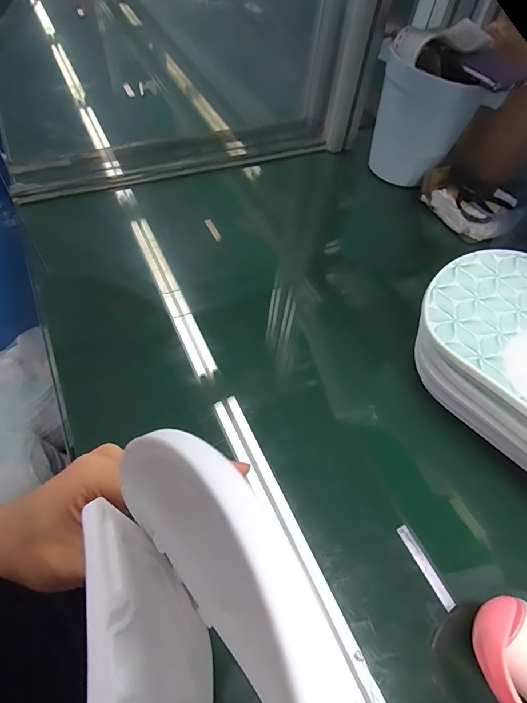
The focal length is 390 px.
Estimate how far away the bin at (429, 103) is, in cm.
51.6
